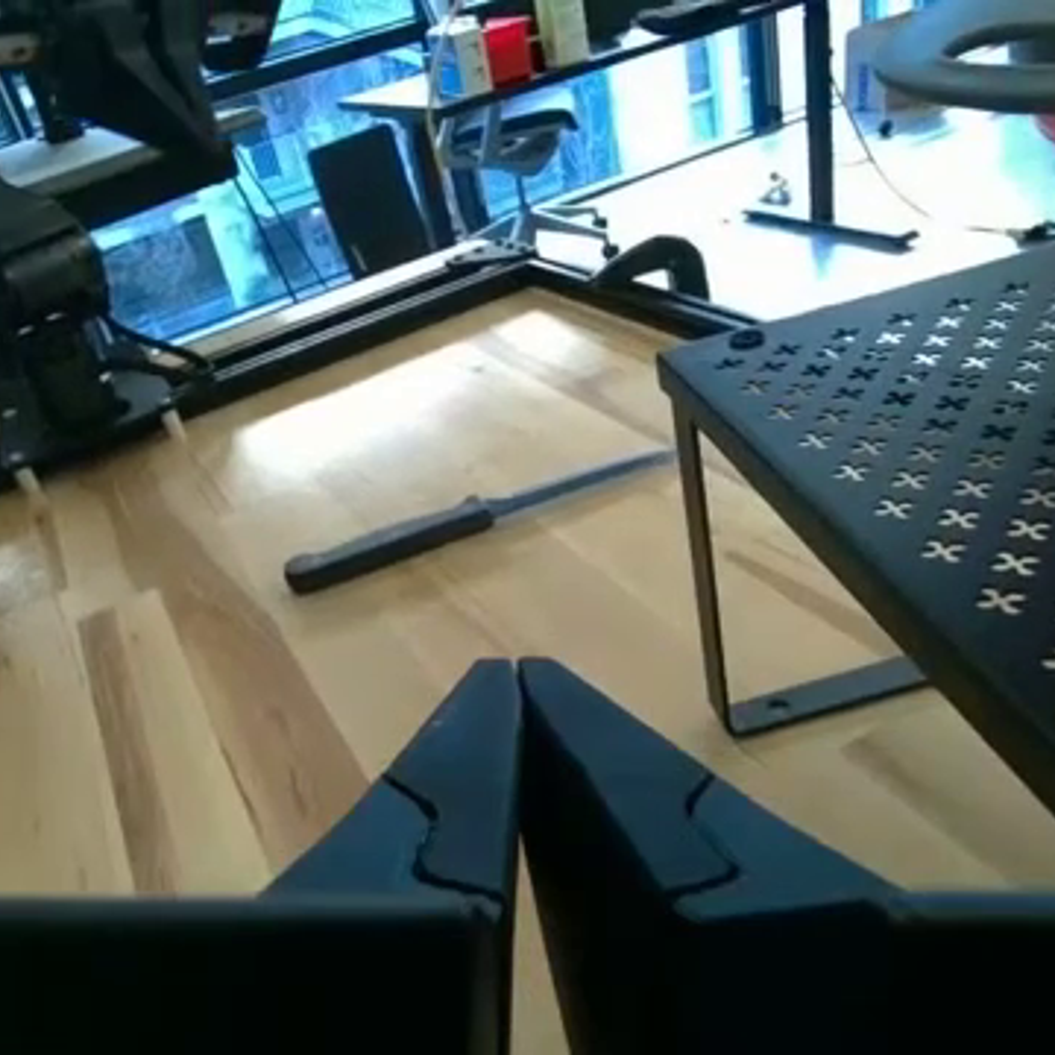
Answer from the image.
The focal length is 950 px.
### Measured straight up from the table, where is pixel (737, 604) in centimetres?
0.0 cm

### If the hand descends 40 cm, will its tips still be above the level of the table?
No

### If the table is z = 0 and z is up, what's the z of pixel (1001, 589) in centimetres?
14.3 cm

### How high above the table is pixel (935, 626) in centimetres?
14.2 cm

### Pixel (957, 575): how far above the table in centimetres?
14.3 cm

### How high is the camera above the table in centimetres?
25.0 cm

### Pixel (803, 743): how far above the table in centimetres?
0.0 cm

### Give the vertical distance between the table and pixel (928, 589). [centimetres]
14.2 cm

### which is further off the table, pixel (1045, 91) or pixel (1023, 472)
Pixel (1045, 91)

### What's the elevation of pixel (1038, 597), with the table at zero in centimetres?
14.4 cm

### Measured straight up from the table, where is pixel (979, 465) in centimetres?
14.3 cm

